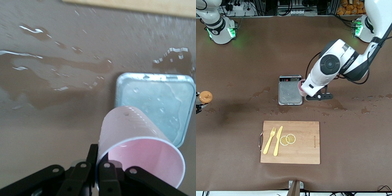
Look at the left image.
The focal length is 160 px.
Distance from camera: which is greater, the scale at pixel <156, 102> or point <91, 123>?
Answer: point <91, 123>
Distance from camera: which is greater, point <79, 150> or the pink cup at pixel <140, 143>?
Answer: point <79, 150>
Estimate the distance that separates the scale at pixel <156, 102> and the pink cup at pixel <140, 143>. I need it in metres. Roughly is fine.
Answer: 0.11 metres
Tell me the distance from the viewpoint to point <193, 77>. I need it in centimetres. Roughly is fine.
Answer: 30 centimetres
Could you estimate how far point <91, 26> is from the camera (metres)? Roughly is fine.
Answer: 0.27 metres
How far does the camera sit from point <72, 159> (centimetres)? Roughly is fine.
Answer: 37 centimetres
